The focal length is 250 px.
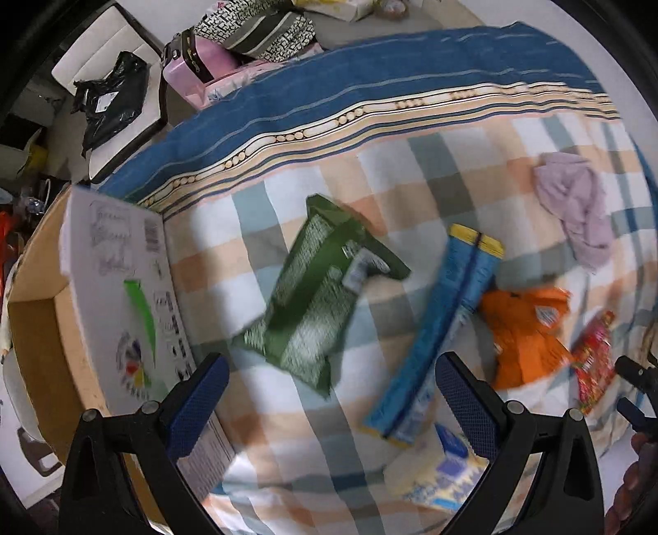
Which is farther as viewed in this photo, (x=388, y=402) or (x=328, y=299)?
(x=388, y=402)

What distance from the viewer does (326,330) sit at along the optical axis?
149mm

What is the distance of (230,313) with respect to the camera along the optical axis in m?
0.184

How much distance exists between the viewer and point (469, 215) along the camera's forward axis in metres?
0.161

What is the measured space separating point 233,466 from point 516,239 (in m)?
0.323

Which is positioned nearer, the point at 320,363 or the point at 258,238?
the point at 320,363

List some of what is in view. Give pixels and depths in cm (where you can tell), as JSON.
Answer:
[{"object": "pink case", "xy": [197, 66]}, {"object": "orange packet", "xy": [522, 337], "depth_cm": 12.9}, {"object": "blue packet", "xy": [440, 333], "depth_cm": 15.8}, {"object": "red packet", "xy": [594, 362]}, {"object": "blue striped sheet", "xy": [370, 82], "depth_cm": 16.6}, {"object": "lilac cloth", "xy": [576, 205]}]

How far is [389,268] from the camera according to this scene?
0.162 m

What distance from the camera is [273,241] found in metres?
0.179

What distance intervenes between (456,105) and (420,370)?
0.214 m

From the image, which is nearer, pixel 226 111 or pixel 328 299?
pixel 328 299

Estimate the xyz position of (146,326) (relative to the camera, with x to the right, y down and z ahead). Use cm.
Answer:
(-12.9, 3.3, 14.0)

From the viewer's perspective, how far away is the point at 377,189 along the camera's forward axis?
17.0cm

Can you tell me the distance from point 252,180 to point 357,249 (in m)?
0.103

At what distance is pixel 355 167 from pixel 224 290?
13.6 cm

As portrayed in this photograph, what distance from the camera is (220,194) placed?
0.596 feet

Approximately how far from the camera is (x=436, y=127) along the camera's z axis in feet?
0.525

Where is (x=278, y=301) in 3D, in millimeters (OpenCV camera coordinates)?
(-32, 13, 150)
